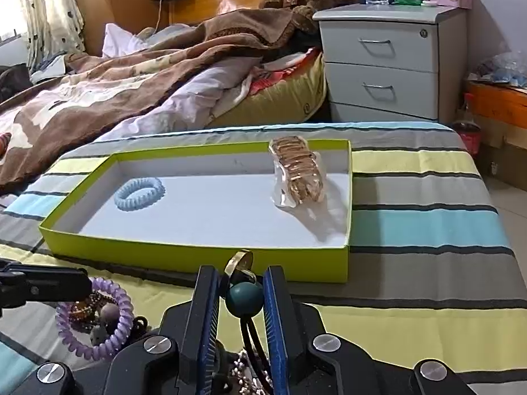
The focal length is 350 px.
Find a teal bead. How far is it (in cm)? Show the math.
Location: (244, 301)
Edges: (244, 281), (244, 317)
Span in the image = 317 − 281 = 36 px
Actual span ≈ 1.3 cm
Distance from the camera = focal length × actual span / span in the image = 350 × 1.3 / 36 = 12.6 cm
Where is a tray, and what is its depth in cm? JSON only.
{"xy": [216, 209], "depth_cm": 31.9}
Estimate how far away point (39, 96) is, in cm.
139.3
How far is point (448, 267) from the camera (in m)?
0.204
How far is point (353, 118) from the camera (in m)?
1.086
